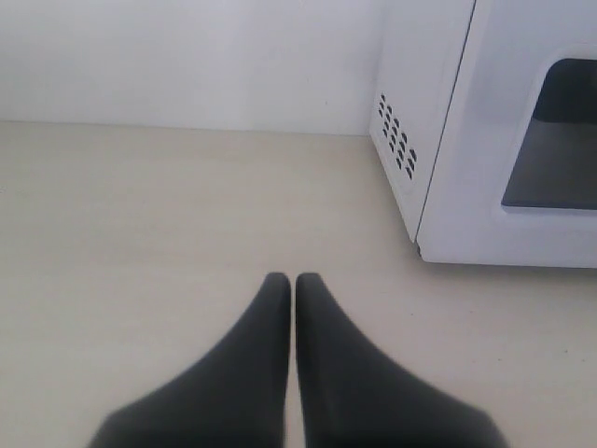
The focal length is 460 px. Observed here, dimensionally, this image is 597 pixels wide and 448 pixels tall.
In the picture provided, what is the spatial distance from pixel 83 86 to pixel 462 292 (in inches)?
21.73

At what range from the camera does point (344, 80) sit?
651 mm

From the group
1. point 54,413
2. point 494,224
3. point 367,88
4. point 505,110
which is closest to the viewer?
point 54,413

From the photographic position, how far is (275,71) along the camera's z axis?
0.638 meters

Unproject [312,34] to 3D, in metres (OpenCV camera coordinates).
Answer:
(0.022, -0.225, 0.612)

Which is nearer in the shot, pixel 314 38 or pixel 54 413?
pixel 54 413

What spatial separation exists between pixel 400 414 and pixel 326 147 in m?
0.619

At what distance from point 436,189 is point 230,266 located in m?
0.196

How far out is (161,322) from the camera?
36.5 cm

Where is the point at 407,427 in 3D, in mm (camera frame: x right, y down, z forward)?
(12, 24, 50)

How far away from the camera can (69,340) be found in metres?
0.346

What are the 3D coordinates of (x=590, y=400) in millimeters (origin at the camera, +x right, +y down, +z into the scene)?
(203, 137, 321)

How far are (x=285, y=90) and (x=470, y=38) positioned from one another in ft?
1.168

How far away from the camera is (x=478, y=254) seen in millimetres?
411

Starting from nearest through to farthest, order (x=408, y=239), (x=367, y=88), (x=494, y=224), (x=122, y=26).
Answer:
(x=494, y=224) < (x=408, y=239) < (x=122, y=26) < (x=367, y=88)

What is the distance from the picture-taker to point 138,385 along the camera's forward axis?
0.316 m

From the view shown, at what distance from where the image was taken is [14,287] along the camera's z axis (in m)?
0.390

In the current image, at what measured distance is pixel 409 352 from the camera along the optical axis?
1.152 feet

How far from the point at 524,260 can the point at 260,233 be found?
9.80 inches

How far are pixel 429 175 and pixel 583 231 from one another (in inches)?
5.45

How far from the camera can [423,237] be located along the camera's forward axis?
0.414m

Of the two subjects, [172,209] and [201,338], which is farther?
[172,209]

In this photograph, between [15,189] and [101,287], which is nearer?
[101,287]
